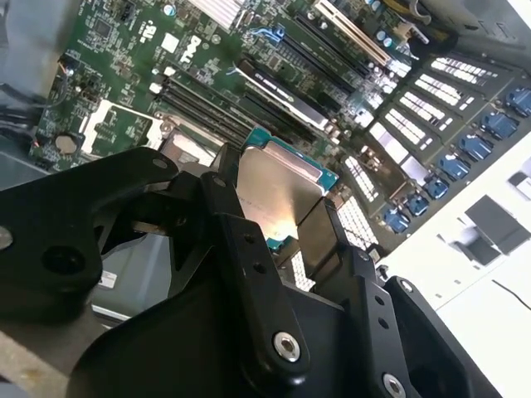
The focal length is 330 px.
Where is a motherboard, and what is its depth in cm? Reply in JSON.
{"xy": [207, 70], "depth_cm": 31.3}
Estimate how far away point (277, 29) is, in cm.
29.3
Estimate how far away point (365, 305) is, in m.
0.087
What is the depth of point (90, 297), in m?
0.064
